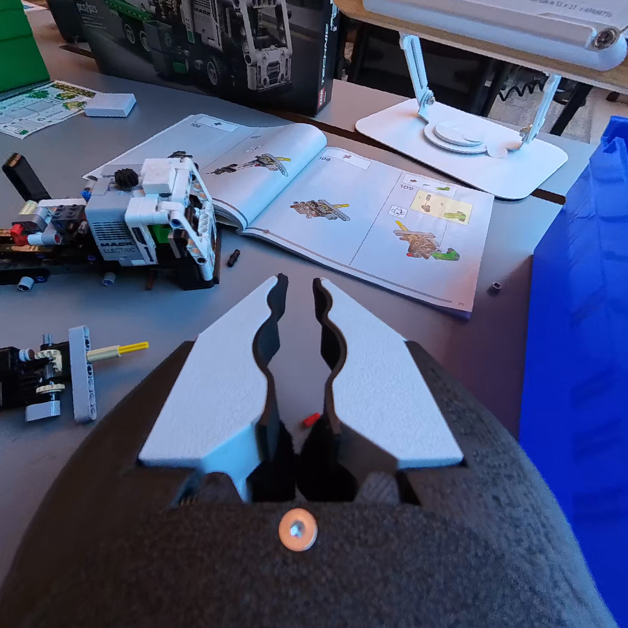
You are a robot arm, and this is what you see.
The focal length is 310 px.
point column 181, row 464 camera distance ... 0.06 m
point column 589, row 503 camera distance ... 0.11 m
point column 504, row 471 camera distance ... 0.06 m
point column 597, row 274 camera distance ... 0.16 m
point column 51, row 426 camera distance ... 0.17 m
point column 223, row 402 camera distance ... 0.07 m
